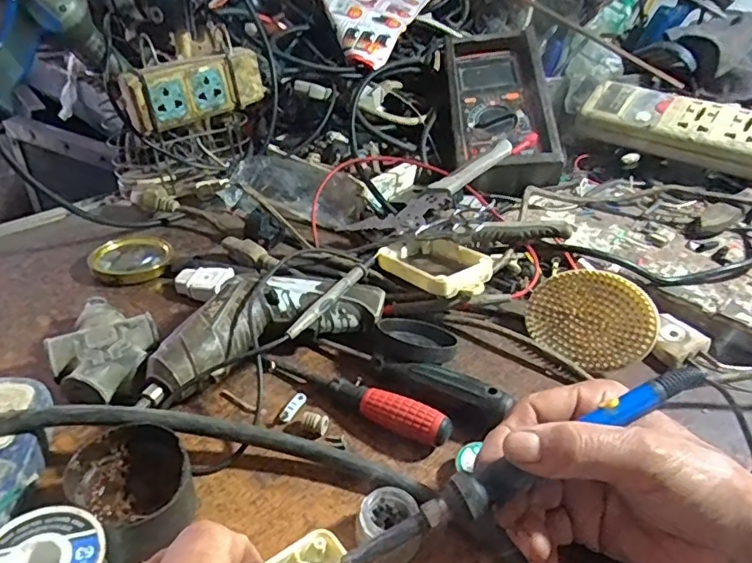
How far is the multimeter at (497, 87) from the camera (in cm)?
65.6
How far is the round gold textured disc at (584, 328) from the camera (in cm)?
42.8
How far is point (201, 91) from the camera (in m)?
0.544
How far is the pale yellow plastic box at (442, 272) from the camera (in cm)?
48.1
